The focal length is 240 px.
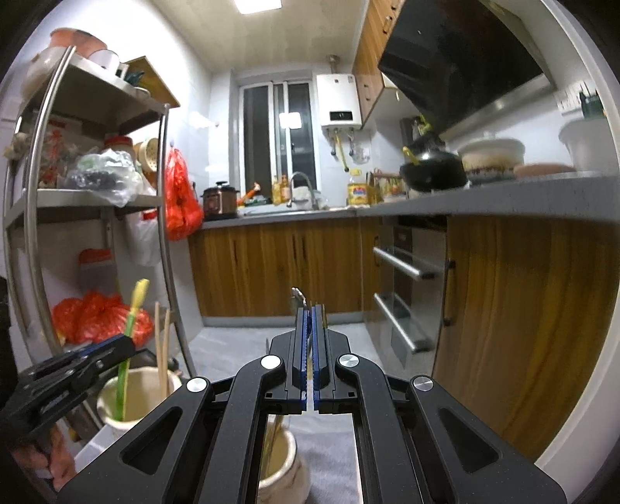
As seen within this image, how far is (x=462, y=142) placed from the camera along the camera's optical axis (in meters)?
1.029

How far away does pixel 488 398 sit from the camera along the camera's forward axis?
27.0 centimetres

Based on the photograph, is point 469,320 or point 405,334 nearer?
point 469,320

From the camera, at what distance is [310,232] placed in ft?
5.020

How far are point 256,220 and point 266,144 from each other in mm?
1024

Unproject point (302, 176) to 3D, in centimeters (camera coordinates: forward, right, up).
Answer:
(199.8, -6.9, 69.4)

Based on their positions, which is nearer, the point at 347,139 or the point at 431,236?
the point at 431,236

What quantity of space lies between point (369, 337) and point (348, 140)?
63.83 inches

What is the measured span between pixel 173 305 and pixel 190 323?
82.9 centimetres

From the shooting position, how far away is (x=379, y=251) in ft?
3.023

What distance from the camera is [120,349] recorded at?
0.130 m

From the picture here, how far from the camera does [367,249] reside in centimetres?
136.9

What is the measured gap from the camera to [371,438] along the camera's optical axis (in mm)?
47

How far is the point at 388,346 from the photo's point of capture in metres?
0.978

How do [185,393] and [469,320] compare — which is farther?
[469,320]

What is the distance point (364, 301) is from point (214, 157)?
5.596 feet

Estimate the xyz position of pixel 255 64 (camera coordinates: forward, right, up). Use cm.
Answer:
(180.0, -55.6, 194.6)

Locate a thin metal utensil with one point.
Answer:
(297, 295)
